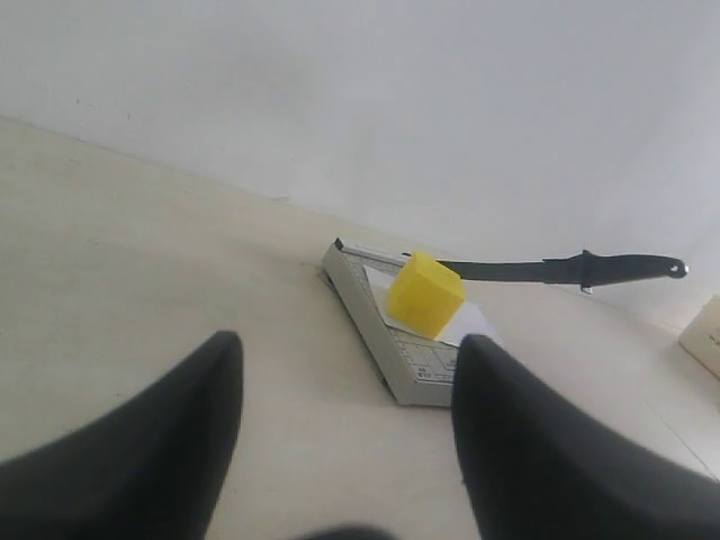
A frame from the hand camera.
Q: Where in the image can you see the cube? It may not be in the frame, in which case answer "N/A".
A: (426, 295)
Q: farther from camera: the spot at (657, 208) or the spot at (468, 470)?
A: The spot at (657, 208).
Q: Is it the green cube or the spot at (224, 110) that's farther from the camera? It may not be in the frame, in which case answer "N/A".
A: N/A
Q: How long would a straight line from the spot at (623, 331) to the spot at (699, 252) be?
A: 29 cm.
